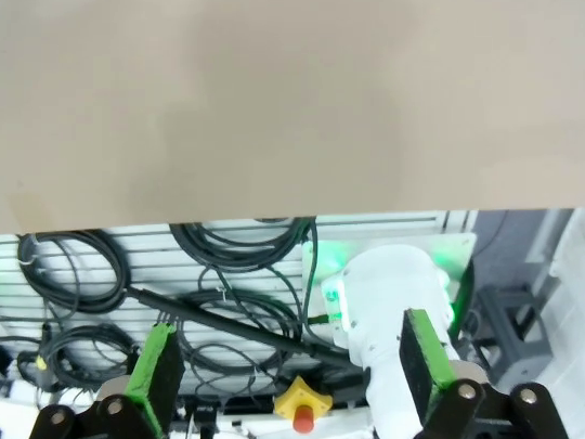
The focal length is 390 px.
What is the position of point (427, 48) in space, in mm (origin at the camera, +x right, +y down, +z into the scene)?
(88, -112, 229)

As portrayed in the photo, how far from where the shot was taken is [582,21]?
20.7 centimetres

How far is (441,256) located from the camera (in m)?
0.521

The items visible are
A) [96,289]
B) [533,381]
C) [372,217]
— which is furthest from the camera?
[533,381]

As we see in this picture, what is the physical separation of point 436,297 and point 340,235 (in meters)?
0.147

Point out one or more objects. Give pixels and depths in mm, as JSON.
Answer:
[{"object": "tabletop", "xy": [262, 88], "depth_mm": 243}, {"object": "emergency-stop button", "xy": [303, 403], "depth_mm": 643}]

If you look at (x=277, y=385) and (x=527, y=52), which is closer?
(x=527, y=52)

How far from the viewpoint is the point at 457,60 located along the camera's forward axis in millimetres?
233

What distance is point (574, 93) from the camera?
244 millimetres

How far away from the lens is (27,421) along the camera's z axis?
0.736m

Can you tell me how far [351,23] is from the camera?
0.219m

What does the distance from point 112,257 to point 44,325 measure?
0.230m

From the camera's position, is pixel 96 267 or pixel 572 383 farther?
pixel 572 383

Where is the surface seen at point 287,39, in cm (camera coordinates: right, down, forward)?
(-0.3, -11.1, 22.5)

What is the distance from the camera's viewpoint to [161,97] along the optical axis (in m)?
0.242

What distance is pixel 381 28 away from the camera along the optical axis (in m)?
0.222

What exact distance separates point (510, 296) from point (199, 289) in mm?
1658

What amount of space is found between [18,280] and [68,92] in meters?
0.457
